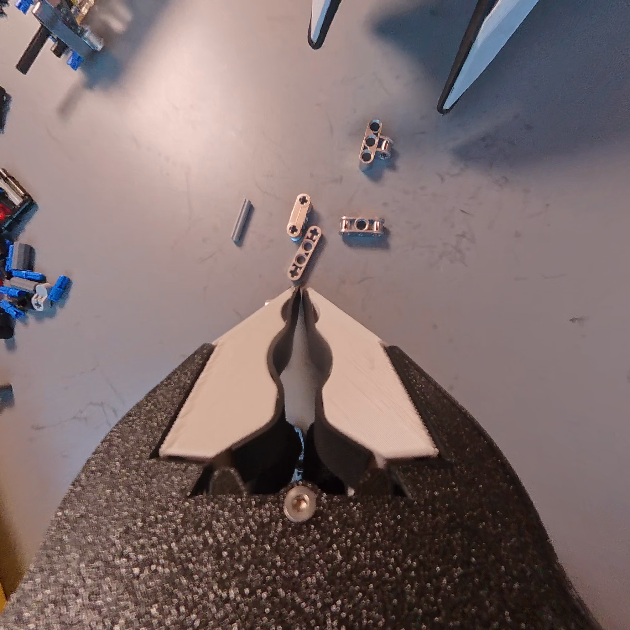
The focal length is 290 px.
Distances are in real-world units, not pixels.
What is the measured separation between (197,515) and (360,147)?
0.173 metres

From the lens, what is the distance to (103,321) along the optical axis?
0.544ft

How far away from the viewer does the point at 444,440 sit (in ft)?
0.222

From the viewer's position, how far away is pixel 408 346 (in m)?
0.151

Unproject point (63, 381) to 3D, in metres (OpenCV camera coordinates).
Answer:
(-0.151, 0.040, 0.165)

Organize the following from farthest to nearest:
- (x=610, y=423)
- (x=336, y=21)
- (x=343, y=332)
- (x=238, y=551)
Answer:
(x=336, y=21) > (x=610, y=423) > (x=343, y=332) > (x=238, y=551)

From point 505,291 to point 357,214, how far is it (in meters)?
0.085

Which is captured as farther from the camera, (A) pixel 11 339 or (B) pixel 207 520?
(A) pixel 11 339

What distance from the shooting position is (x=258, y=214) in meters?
0.162

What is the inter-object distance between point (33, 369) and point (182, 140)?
0.538 feet

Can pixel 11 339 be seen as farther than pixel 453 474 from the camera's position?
Yes

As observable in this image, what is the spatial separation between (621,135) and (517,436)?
0.510 ft

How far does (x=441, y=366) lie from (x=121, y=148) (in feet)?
0.728

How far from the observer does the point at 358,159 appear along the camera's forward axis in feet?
0.521

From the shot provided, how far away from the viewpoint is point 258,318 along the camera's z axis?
0.362 ft

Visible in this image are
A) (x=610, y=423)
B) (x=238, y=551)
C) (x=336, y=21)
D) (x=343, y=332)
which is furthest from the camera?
(x=336, y=21)

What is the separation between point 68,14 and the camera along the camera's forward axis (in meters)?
0.159

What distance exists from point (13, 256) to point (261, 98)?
0.172 meters

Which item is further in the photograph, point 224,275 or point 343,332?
point 224,275

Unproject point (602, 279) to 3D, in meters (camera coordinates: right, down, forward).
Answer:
(0.139, -0.017, 0.145)

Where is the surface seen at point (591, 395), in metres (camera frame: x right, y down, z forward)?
(0.133, 0.039, 0.142)

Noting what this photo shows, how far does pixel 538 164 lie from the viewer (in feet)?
0.494

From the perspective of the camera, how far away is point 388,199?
156mm
